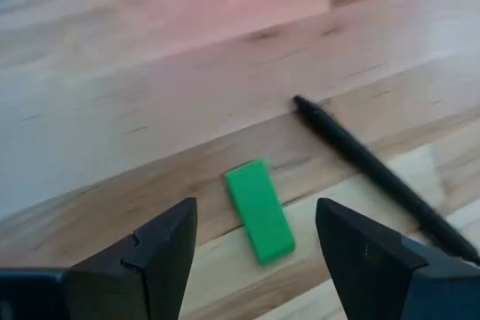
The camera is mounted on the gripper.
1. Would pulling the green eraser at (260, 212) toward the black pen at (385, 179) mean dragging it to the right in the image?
Yes
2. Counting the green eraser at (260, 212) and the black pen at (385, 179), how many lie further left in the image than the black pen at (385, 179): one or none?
One
